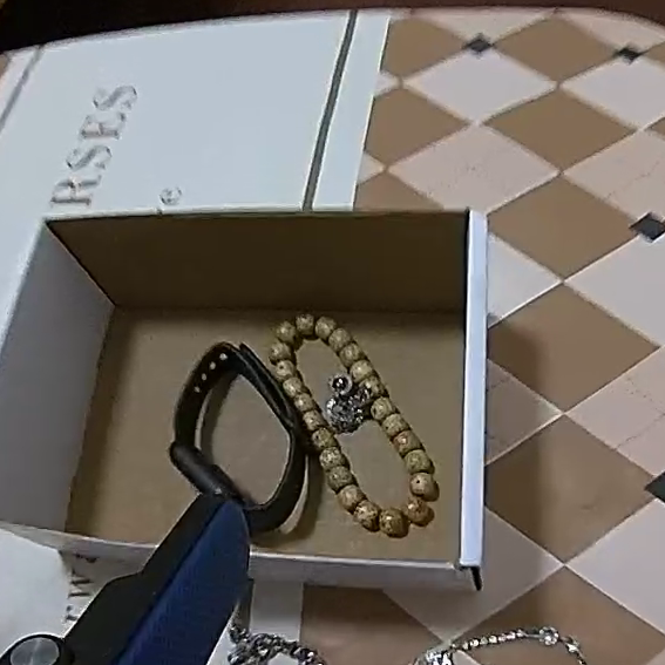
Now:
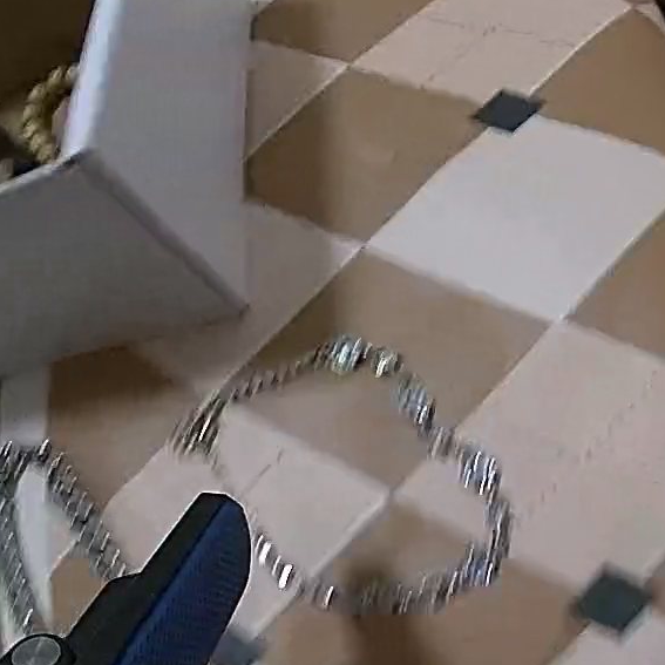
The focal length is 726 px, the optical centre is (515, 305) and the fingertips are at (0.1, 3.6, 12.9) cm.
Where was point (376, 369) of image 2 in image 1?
[565, 651]
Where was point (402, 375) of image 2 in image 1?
[580, 657]
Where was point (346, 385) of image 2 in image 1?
[543, 654]
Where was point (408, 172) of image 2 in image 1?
[599, 518]
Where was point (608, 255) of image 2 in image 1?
out of view
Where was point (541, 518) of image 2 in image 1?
out of view
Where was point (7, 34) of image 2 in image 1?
[272, 276]
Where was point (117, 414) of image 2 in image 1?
[366, 635]
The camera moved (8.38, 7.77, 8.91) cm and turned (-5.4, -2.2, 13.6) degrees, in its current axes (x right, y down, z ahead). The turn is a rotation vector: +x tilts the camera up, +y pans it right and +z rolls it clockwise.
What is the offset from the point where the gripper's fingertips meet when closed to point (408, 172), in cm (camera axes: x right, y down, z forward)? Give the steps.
Match in image 1: (599, 518)
Lens distortion: small
With the camera's turn undone = (599, 518) rotated by (5.4, 2.2, -13.6) degrees = (664, 419)
Disparity in x = 664 - 408 = 256 px
Pixels from centre = 664 - 515 = 149 px
Depth = (focal length * move right - pixels from centre * move ahead) / disparity = (726 * 8.38 - 149 * 8.91) / 256 = (6083.88 - 1327.59) / 256 = 4756.29 / 256 = 18.6 cm
Right of the camera = (x - centre x) * depth / focal length = (408 - 515) * 18.6 / 726 = -2.7 cm
Down from the camera = (y - centre y) * depth / focal length = (172 - 305) * 18.6 / 726 = -3.4 cm
Offset = (right, down, depth) - fingertips = (-2.7, -3.4, 18.6) - (0.1, 3.6, 12.9) = (-2.8, -7.0, 5.7) cm
Would the fingertips close on that exact spot? no
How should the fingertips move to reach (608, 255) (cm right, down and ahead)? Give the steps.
Match in image 1: out of view, so can't triangulate
Estimated depth: about 16.3 cm
Right of the camera = (x - centre x) * depth / focal length = (608 - 515) * 16.3 / 726 = 2.1 cm
Down from the camera = (y - centre y) * depth / focal length = (255 - 305) * 16.3 / 726 = -1.1 cm
Offset = (right, down, depth) - fingertips = (2.1, -1.1, 16.3) - (0.1, 3.6, 12.9) = (2.0, -4.7, 3.4) cm
Would the fingertips close on that exact spot? no
